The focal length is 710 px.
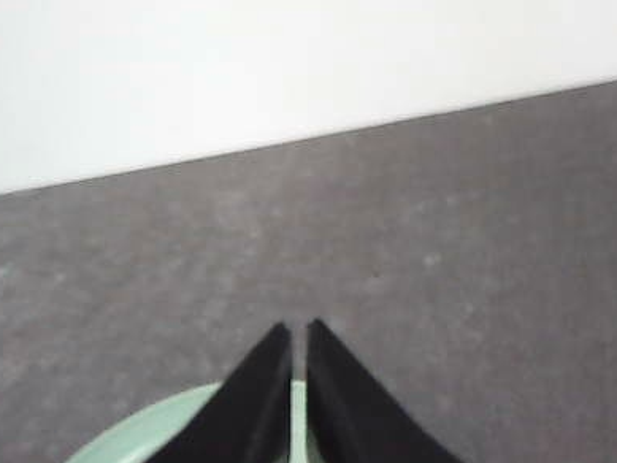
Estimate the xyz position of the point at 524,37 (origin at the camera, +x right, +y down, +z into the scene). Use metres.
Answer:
(0.207, -0.187, 0.679)

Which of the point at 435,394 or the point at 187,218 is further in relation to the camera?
the point at 187,218

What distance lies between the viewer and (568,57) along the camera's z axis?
2.244ft

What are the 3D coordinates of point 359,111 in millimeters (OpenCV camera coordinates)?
(53, -125, 741)

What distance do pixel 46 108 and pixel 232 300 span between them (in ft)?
1.298

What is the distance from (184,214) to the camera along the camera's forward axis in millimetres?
680

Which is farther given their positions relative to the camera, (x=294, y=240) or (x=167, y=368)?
(x=294, y=240)

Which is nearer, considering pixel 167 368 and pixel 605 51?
pixel 167 368

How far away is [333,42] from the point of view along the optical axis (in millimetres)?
705

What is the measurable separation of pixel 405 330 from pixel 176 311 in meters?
0.179

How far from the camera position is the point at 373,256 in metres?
0.534

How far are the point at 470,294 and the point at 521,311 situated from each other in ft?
0.120

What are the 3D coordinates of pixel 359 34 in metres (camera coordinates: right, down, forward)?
(0.051, -0.196, 0.698)

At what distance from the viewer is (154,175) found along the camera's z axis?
0.792 m

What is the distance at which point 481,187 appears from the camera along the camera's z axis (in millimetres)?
581

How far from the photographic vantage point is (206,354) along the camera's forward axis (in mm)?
483

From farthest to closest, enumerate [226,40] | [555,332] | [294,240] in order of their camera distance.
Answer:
[226,40], [294,240], [555,332]

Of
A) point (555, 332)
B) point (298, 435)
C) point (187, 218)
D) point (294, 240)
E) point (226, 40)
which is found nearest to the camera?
point (298, 435)

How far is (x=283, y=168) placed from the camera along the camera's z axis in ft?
2.347

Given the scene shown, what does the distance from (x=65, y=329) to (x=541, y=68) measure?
49.5cm

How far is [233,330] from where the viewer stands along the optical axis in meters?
0.499

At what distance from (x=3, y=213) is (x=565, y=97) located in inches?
24.16

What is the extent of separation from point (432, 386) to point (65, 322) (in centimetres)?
30.3
